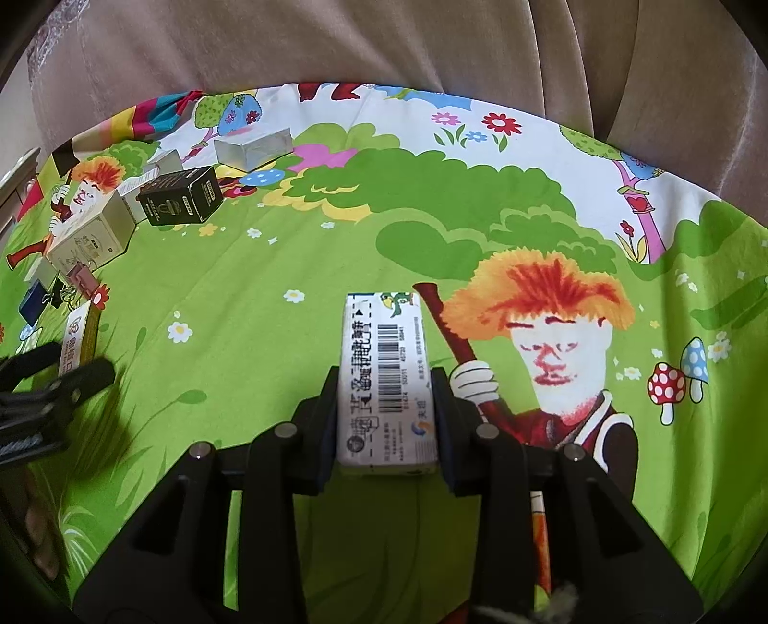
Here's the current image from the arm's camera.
After flipping this image so top swaps with bottom, is the small box @ (187,196) on the right or left? Answer in JSON.
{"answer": "left"}
Where should a robot be, left or right of the small box @ (187,196), to push it away from the side edge of the picture it's nearest? Answer in JSON.
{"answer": "left"}
